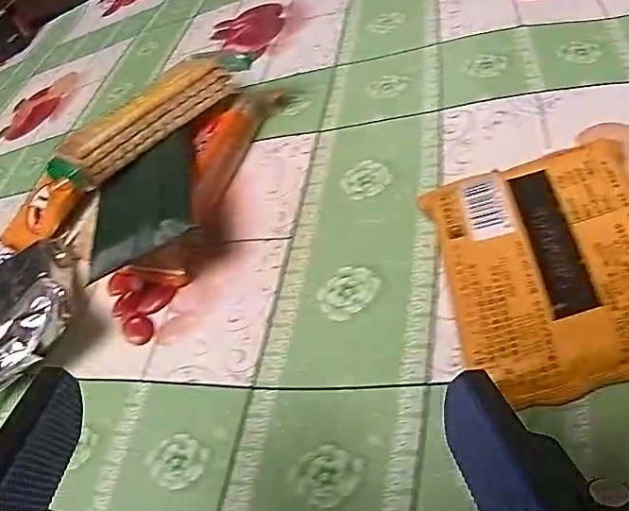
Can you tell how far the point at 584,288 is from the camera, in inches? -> 6.1 inches.
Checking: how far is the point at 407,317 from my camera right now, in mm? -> 195 millimeters.
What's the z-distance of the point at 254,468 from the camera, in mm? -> 177 millimeters.
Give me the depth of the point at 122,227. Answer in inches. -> 9.2 inches.
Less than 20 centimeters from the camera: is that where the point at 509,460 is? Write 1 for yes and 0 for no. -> 1
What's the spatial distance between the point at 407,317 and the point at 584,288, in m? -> 0.062 meters.
